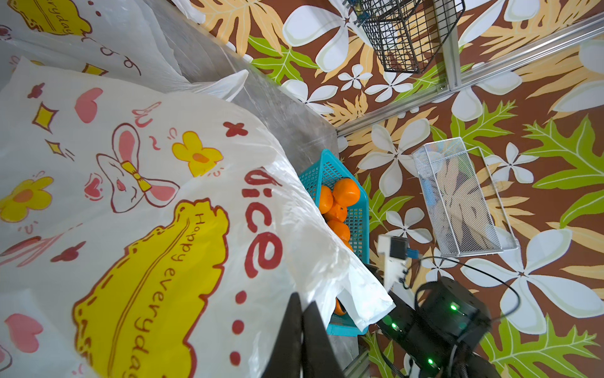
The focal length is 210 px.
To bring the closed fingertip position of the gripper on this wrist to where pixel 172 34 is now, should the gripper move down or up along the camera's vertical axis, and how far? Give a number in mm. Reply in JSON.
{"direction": "up", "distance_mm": 297}

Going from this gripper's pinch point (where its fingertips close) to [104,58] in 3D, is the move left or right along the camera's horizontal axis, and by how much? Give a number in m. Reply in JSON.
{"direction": "left", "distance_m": 0.251}

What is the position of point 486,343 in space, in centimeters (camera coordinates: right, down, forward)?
(45.0, 35.5, 51.2)

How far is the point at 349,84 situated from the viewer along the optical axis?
63.2cm

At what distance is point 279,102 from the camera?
1.864 ft

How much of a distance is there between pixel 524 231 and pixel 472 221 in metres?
0.098

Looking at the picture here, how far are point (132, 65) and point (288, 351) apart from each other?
379 millimetres

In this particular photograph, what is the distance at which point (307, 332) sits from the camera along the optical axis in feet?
0.234

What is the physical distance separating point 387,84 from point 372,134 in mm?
186

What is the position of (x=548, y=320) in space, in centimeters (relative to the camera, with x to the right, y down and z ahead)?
(53.8, 27.0, 45.7)

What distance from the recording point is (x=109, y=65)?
0.892 ft

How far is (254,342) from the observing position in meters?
0.088

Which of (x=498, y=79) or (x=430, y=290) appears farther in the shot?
(x=498, y=79)

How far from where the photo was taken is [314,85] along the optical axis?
62.9cm

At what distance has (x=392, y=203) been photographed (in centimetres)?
70.7

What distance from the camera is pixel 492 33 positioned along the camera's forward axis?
0.500m

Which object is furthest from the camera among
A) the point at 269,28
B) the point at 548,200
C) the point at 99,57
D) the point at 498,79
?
the point at 498,79

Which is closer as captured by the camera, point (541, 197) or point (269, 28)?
point (269, 28)

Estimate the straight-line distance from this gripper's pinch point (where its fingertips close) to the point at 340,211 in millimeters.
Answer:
521

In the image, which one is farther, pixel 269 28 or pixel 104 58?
pixel 269 28

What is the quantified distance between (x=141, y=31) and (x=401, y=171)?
0.711 metres

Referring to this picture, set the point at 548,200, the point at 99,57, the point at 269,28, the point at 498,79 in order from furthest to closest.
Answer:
1. the point at 498,79
2. the point at 548,200
3. the point at 269,28
4. the point at 99,57

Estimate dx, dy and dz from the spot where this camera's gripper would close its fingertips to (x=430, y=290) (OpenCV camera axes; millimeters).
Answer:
(193, 94, 219)

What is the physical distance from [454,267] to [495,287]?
8.7cm

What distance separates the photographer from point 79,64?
9.87 inches

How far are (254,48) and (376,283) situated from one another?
522mm

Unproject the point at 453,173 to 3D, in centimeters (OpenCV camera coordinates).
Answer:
(44.3, -3.6, 61.4)
